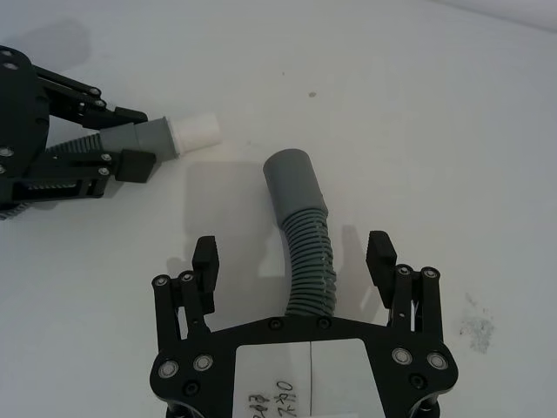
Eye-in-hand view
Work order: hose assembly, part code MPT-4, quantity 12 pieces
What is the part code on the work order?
MPT-4
How far from the camera would you say the spigot at (193, 132) is? Measure in centimeters. Just the number.
18.7
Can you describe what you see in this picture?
A black two-jaw gripper reaches over a grey corrugated hose with a smooth end on a pale surface, while another black gripper at the left holds a similar grey piece with a white tip.
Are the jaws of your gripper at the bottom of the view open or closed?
They are open.
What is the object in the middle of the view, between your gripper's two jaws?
A grey corrugated hose
Tell me the distance from the viewpoint to the spot at (392, 280). Measure in centimeters. Just the number.
14.9
